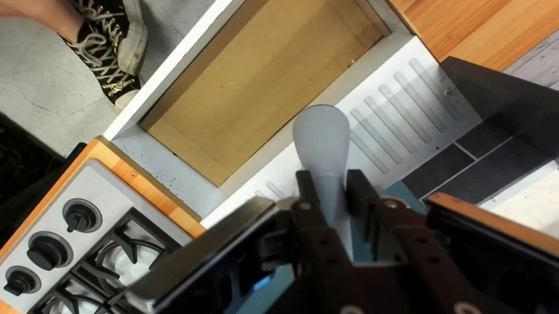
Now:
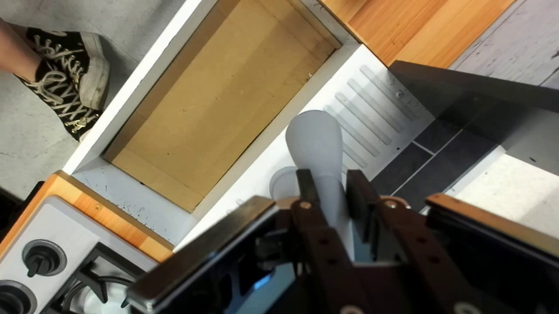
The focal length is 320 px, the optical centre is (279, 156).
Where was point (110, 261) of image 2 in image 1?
[142, 226]
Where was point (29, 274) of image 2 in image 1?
[69, 230]
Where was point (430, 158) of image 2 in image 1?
[472, 163]
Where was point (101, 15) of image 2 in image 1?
out of view
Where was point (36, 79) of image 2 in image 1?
[78, 40]
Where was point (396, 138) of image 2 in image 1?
[437, 137]
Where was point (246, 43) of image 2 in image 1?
[290, 23]
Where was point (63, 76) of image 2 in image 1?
[103, 39]
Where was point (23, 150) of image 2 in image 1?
[61, 107]
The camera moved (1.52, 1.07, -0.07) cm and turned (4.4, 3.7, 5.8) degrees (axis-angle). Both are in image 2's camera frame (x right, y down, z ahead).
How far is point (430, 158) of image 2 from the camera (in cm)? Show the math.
Match in image 1: (472, 163)
Lens distortion: small
With the camera's turn undone = (472, 163) rotated by (-4.4, -3.7, -5.8) degrees = (446, 169)
Shift in x = 446 − 430 = 16 px
Pixels from centre = 446 − 279 = 167 px
Depth = (focal length × move right − pixels from centre × move ahead) / shift = (320 × 1.52 − 167 × (-0.07)) / 16 = (486.4 − (-11.69)) / 16 = 498.09 / 16 = 31.1 cm
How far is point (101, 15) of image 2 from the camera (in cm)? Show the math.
Match in image 1: out of view, so can't triangulate
Depth by eye ≈ 81.7 cm
